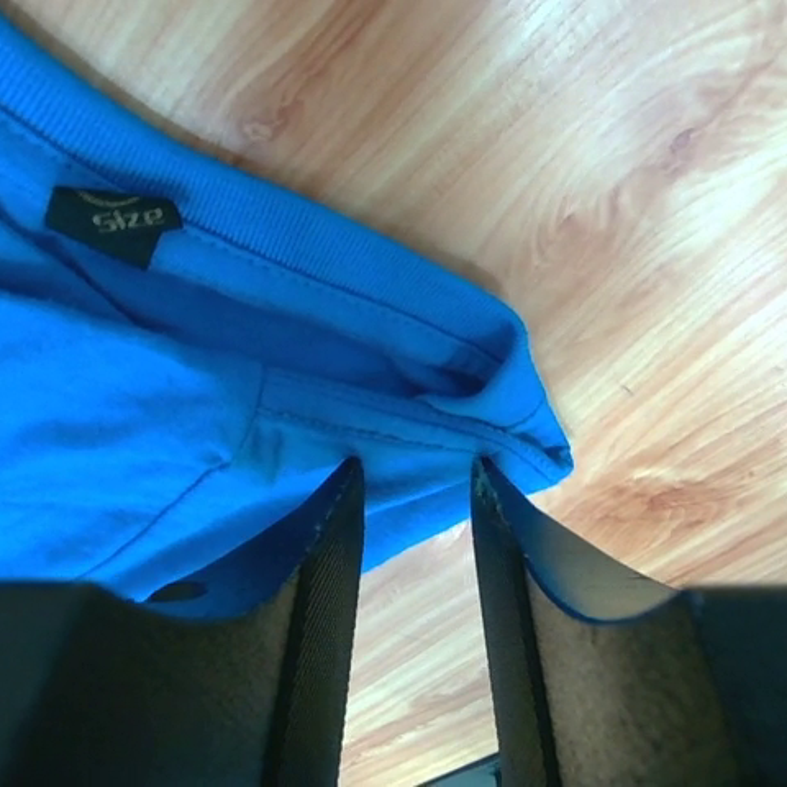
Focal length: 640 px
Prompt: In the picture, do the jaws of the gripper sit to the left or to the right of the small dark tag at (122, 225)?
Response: right

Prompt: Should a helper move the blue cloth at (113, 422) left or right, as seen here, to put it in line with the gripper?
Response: right

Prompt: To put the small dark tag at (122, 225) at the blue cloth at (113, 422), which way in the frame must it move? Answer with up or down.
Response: down

